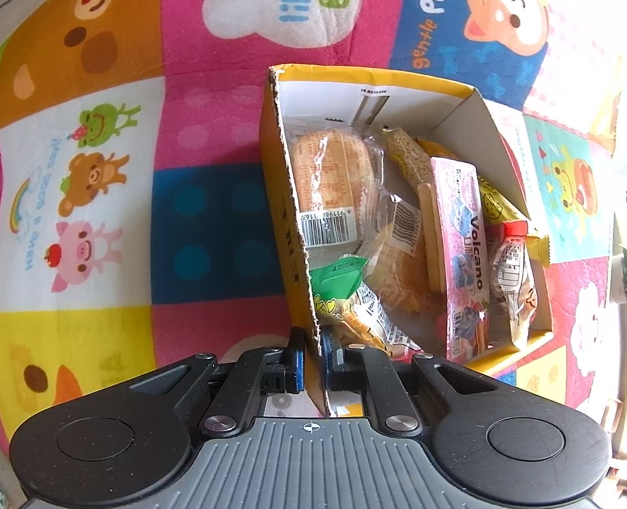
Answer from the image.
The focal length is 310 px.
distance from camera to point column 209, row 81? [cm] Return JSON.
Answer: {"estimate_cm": 21.7}
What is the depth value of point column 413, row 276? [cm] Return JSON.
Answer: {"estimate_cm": 16.7}
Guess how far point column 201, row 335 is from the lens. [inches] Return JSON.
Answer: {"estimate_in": 7.2}
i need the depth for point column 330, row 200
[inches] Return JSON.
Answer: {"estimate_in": 7.0}
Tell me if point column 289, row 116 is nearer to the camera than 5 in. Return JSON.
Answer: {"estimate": false}
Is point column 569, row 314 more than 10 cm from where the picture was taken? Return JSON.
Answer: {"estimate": true}
